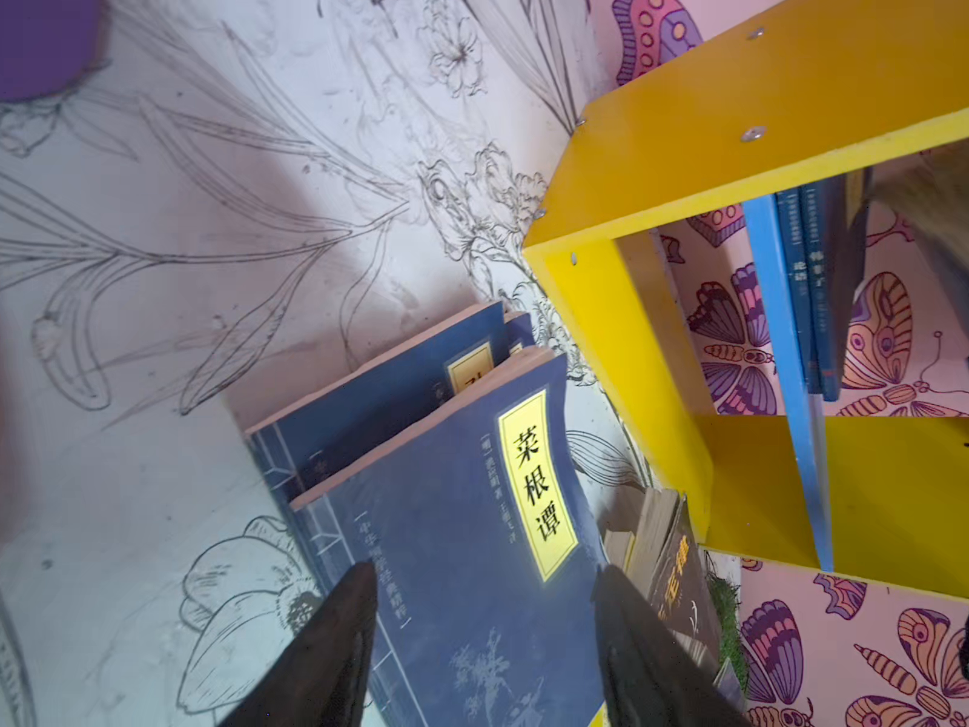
In this view, are the fingertips located to the left of the yellow label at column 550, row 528?
1) Yes
2) No
1)
Alignment check: must the navy book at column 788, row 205 move left or right in the picture to be in line with the fixed gripper?
1) left
2) right
1)
With respect to the navy book, does the yellow label appear down or up in the frame?
1) down
2) up
1)
